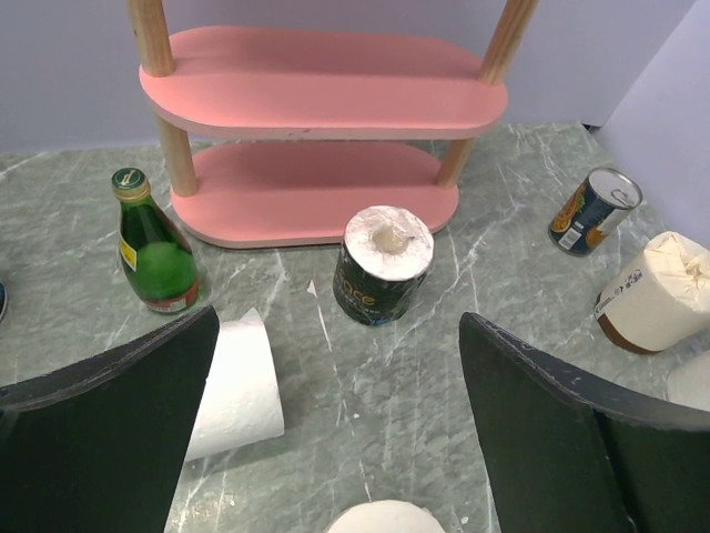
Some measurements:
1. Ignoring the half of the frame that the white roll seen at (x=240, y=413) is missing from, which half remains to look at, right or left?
Left
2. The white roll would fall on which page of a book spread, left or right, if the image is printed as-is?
Left
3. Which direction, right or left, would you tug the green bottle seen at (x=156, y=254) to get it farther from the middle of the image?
Left
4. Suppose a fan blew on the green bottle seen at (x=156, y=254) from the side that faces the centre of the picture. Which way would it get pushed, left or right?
Left
